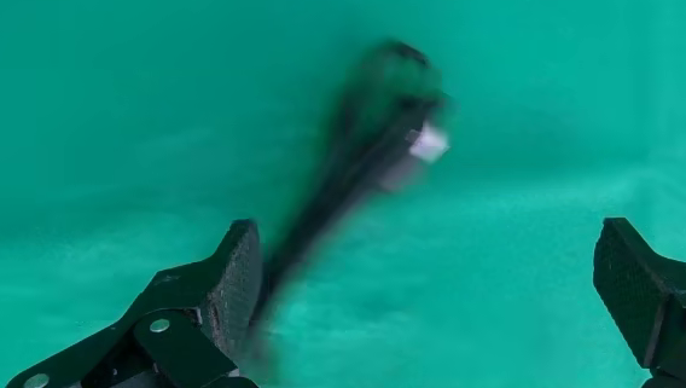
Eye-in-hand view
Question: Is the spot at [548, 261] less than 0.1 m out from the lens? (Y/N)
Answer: N

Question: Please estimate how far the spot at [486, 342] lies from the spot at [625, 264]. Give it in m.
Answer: 0.095 m

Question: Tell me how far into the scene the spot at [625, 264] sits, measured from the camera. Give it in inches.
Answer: 4.9 in

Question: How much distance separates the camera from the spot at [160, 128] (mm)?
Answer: 180 mm

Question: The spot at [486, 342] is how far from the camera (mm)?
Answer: 208 mm

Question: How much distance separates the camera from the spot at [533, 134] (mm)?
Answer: 198 mm

